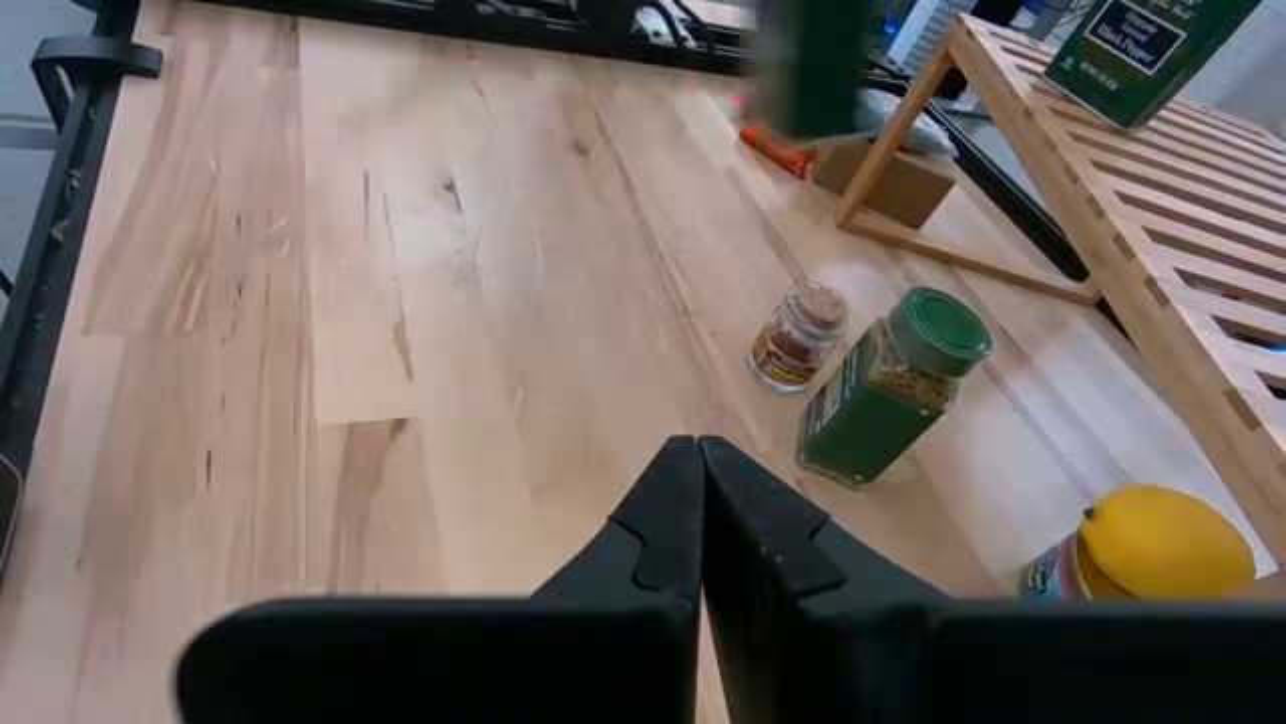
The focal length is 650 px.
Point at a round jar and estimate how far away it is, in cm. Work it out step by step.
Location: (800, 332)
Opposite edges: (766, 383), (831, 291)
Size in pixels = √((831 - 766)² + (383 - 291)²) = 113 px
Actual size ≈ 6.4 cm
Distance from the camera = focal length · actual size / size in pixels = 650 · 6.4 / 113 = 36.8 cm
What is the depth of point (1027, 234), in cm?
63.0
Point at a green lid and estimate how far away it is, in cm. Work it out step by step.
Location: (935, 324)
Opposite edges: (902, 297), (971, 367)
Size in pixels = √((971 - 902)² + (367 - 297)²) = 98 px
Actual size ≈ 4.2 cm
Distance from the camera = focal length · actual size / size in pixels = 650 · 4.2 / 98 = 27.9 cm
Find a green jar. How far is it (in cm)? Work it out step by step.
Location: (887, 395)
Opposite edges: (823, 474), (962, 301)
Size in pixels = √((962 - 823)² + (474 - 301)²) = 222 px
Actual size ≈ 11.1 cm
Distance from the camera = focal length · actual size / size in pixels = 650 · 11.1 / 222 = 32.5 cm
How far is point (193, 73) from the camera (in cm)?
42.0
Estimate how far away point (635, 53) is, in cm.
61.6
